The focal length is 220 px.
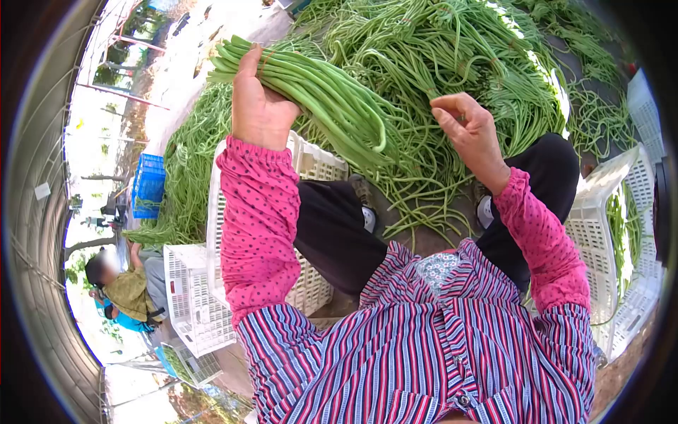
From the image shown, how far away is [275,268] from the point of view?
0.928 feet

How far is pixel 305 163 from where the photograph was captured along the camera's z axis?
55.7 centimetres

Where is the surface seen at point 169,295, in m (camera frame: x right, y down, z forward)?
(-1.093, 0.523, 0.994)

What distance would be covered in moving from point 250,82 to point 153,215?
2.45 metres

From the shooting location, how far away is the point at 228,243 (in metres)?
0.23

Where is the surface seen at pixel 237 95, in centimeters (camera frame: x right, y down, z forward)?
(-9.9, -11.3, 17.0)

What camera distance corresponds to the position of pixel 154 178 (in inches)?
58.44

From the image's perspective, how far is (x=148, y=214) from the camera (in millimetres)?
1654

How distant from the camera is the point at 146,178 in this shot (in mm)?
1428

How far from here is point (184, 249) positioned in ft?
3.32

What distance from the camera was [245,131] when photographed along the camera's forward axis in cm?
17.9

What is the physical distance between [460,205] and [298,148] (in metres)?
0.55

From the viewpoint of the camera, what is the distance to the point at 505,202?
208 mm

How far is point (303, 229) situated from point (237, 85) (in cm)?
27.6

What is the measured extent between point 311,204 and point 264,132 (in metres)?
0.22

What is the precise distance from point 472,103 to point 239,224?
11.99 inches

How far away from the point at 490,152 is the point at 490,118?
0.138 ft

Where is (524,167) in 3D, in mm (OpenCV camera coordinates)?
(329, -83, 277)
